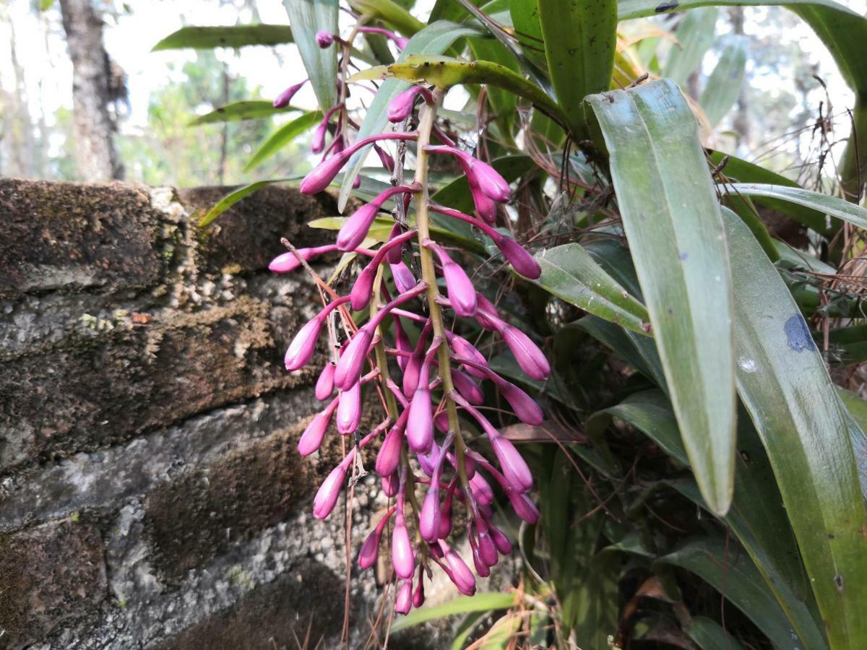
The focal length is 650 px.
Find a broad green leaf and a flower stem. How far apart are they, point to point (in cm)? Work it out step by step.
Broad green leaf: pixel (677, 267), depth ≈ 24.7 cm
Flower stem: pixel (429, 272), depth ≈ 31.1 cm
Gap across the image ≈ 9.5 cm
Depth gap = 31.1 - 24.7 = 6.4 cm
Total distance = √(gap across the image² + depth gap²) = √(9.5² + 6.4²) = 11.5 cm
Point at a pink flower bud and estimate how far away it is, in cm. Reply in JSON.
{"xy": [339, 161], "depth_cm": 33.1}
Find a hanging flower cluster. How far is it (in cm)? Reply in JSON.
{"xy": [417, 361], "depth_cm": 34.2}
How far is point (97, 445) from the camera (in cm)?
43.0
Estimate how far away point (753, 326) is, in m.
0.310
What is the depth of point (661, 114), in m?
0.306
